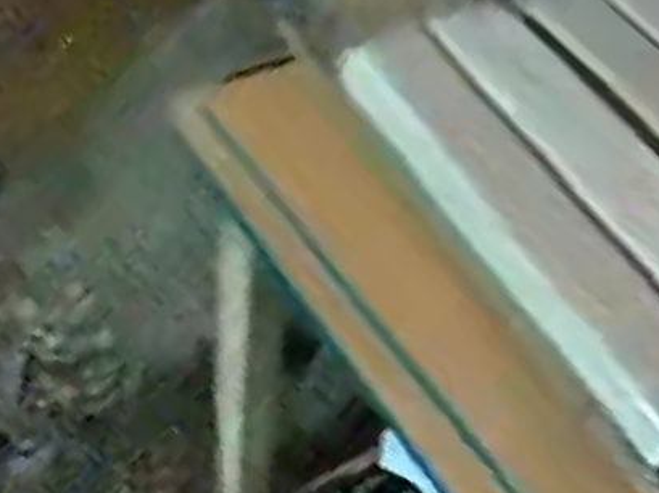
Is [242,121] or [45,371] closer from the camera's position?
[242,121]

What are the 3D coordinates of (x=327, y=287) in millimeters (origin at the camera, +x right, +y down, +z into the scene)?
(-1, 29, 775)

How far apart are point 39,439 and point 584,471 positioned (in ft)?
3.620

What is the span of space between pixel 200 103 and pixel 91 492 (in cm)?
92.1

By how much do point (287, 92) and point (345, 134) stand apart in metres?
0.054

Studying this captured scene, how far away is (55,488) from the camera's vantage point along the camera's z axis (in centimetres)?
158.4

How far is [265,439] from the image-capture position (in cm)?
137.9

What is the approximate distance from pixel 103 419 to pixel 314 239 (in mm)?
975

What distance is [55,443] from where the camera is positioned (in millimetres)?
1614

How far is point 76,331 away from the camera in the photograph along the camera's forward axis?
1.871 m

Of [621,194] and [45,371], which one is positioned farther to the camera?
[45,371]

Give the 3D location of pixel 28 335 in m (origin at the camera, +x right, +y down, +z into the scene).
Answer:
(-0.484, 0.144, 1.784)

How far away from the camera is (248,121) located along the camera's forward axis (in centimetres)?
82.5

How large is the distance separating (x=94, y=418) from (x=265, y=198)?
0.955 m

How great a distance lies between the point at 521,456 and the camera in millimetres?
689

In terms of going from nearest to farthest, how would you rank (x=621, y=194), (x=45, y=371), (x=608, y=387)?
1. (x=608, y=387)
2. (x=621, y=194)
3. (x=45, y=371)

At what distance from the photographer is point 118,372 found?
1.913m

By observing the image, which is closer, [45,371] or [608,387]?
[608,387]

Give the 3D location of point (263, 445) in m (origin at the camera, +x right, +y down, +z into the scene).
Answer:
(-0.083, 0.251, 1.383)

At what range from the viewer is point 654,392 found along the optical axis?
0.636 m

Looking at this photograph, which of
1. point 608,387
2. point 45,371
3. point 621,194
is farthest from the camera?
point 45,371

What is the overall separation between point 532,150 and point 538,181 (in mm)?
27

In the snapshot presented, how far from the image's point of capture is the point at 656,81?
843mm
